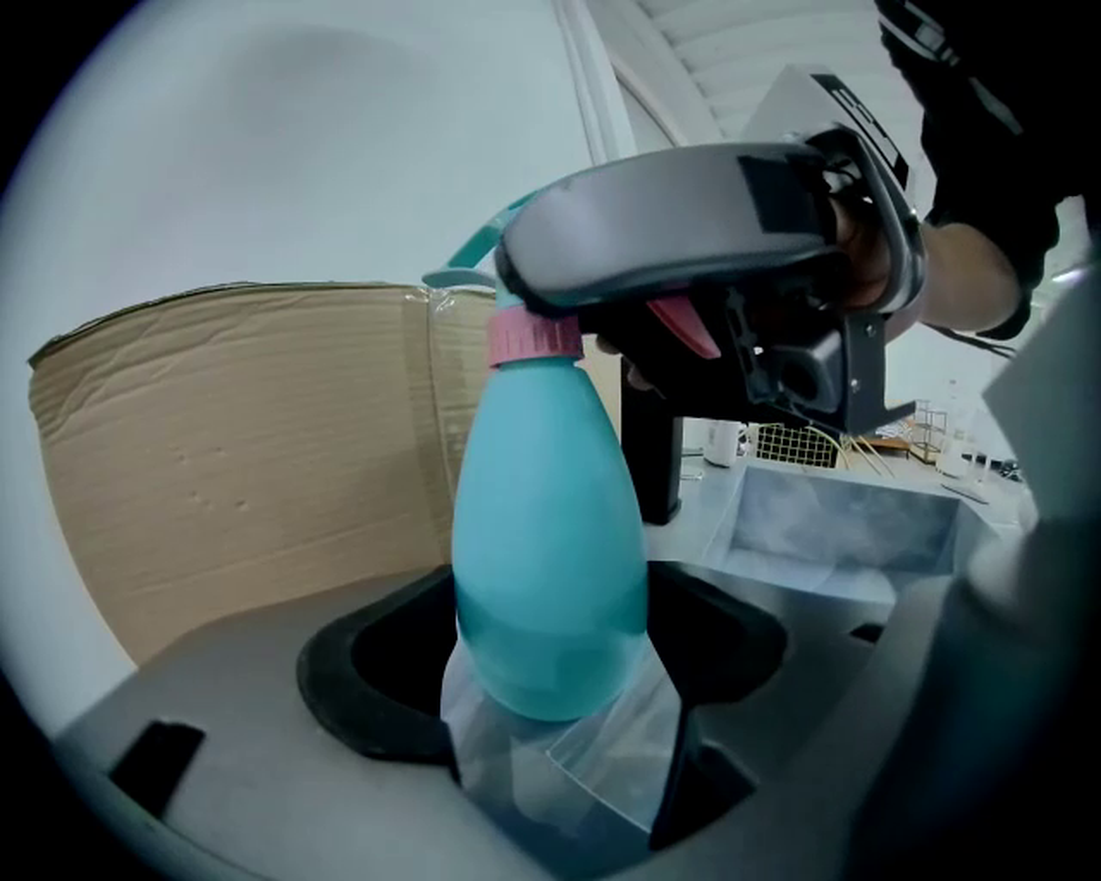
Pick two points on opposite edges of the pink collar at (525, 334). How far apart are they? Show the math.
Real span ≈ 2.4 cm
Opposite edges: (489, 338), (578, 329)
Span in the image = √((578 − 489)² + (338 − 329)²) = 89 px
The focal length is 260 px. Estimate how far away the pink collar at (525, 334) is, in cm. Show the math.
Depth = focal length × real span / span in the image = 260 × 2.4 / 89 = 7.0 cm
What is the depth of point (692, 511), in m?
0.248
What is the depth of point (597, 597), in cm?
6.3
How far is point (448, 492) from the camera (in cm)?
19.1
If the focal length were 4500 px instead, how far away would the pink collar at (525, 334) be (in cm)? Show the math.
Depth = focal length × real span / span in the image = 4500 × 2.4 / 89 = 121.3 cm
